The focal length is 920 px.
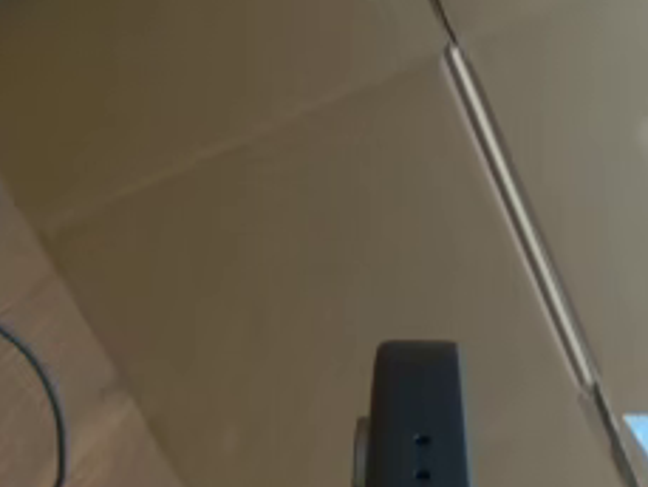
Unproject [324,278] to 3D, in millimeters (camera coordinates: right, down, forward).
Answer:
(3, 35, 912)

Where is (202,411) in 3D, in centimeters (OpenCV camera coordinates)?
(-12.1, 17.3, 95.8)

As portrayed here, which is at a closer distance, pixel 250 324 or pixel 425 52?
pixel 425 52

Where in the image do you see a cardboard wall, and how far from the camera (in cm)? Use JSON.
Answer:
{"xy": [363, 92], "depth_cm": 86.3}

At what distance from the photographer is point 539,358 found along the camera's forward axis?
0.918m

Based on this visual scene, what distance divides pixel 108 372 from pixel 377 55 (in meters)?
0.411

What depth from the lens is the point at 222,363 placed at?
94.3cm

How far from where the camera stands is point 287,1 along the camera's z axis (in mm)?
846

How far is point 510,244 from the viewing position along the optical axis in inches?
35.06

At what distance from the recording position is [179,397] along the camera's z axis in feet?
3.137

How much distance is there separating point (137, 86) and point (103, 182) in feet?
0.324

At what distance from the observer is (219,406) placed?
0.956 m

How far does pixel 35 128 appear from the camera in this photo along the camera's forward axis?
2.935 feet

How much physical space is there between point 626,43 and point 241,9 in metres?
0.356

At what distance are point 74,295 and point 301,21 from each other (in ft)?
1.145

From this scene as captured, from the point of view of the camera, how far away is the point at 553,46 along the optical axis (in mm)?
840

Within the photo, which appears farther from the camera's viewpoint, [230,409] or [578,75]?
[230,409]
